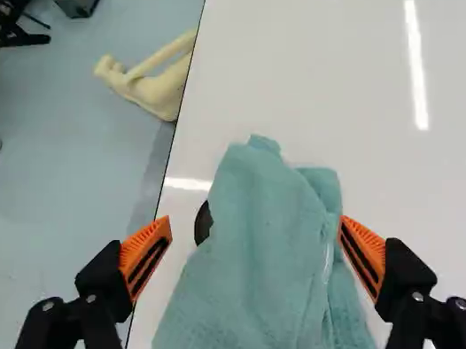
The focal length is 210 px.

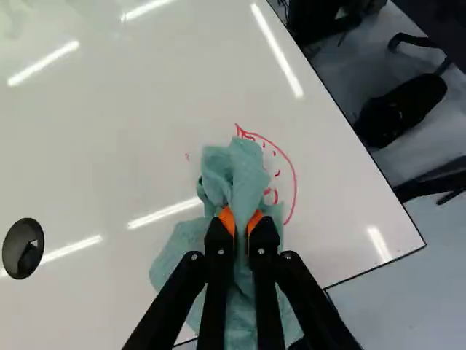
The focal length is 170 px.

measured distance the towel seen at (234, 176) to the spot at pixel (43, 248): 29 cm
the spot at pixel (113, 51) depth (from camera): 30 cm
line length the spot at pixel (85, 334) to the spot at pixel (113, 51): 43 cm
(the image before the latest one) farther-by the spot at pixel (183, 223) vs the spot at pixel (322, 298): 7 cm
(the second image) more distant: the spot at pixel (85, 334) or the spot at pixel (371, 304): The spot at pixel (371, 304)
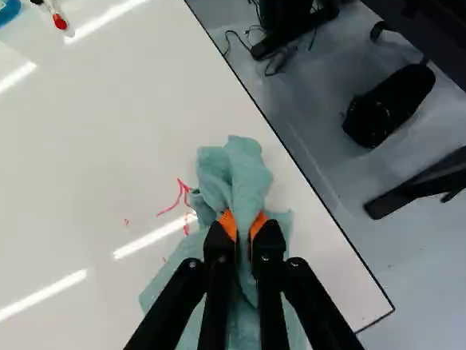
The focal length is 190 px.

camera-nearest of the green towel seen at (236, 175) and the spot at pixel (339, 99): The green towel seen at (236, 175)
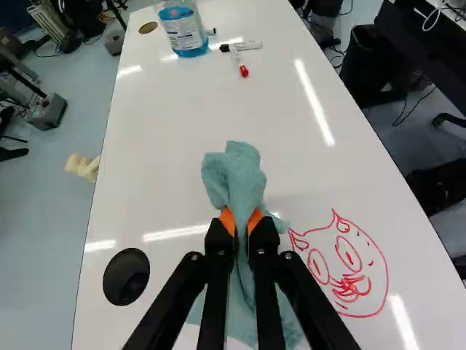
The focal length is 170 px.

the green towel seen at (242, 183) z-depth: 16 cm
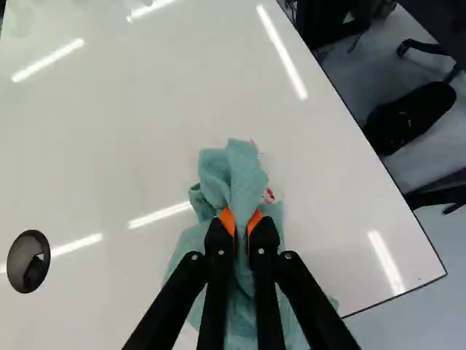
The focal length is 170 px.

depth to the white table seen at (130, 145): 26 cm
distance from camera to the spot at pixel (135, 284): 21 cm
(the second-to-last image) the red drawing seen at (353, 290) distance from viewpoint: 24 cm
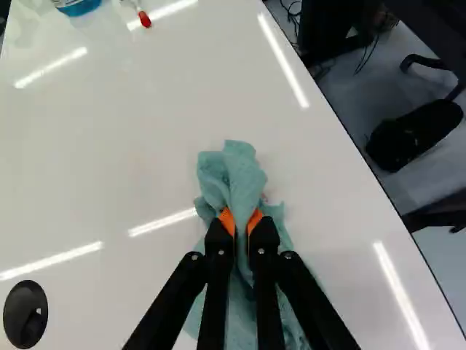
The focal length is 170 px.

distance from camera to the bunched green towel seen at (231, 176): 17 cm
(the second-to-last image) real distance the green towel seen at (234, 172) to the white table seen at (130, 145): 18 cm
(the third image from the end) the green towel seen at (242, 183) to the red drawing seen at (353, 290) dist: 24 cm
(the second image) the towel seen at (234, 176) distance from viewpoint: 17 cm
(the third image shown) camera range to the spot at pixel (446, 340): 71 cm
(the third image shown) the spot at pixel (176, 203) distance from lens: 23 cm
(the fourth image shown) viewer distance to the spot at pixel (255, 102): 41 cm
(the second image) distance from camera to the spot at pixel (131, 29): 31 cm
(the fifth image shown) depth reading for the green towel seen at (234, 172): 17 cm
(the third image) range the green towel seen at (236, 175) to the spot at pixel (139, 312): 18 cm
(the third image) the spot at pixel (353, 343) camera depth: 8 cm
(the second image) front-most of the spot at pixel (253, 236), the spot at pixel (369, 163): The spot at pixel (253, 236)
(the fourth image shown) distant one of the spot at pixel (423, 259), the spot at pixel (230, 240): The spot at pixel (423, 259)
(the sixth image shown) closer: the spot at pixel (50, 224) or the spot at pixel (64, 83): The spot at pixel (50, 224)
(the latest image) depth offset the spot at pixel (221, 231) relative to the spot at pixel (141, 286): -7 cm
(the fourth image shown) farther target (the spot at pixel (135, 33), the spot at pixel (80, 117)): The spot at pixel (80, 117)
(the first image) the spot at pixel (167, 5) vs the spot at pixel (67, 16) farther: The spot at pixel (67, 16)
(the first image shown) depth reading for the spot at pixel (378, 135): 22 cm
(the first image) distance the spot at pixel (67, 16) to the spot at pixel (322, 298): 258 cm
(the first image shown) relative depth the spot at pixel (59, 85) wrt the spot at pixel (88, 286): 146 cm
